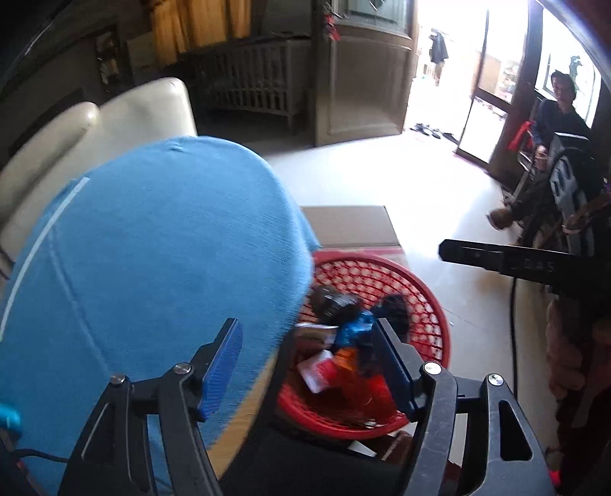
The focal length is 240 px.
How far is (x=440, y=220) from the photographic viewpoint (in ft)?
3.813

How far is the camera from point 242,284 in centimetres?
24.0

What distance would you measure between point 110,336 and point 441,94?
423.3 centimetres

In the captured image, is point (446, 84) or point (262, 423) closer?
point (262, 423)

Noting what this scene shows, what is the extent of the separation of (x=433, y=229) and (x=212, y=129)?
2.192m

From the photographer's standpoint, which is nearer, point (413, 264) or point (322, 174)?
point (413, 264)

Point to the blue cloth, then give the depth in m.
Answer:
(153, 248), 0.271 m

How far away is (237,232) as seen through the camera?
0.931 feet

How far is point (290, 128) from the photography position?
1.685 meters

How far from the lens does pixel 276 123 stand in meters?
1.808

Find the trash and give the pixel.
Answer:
[344,343]

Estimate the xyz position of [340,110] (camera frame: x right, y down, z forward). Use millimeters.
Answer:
(249, -1086, 1417)

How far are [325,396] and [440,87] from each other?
440.1cm

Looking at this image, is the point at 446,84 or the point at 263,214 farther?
the point at 446,84

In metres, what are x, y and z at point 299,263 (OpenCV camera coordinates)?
(-0.007, 0.002, 0.258)

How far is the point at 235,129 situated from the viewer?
6.304 feet

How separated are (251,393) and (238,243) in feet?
0.553

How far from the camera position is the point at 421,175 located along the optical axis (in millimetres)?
1424

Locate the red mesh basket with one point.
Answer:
[428,305]

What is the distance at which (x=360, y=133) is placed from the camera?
1.647 meters
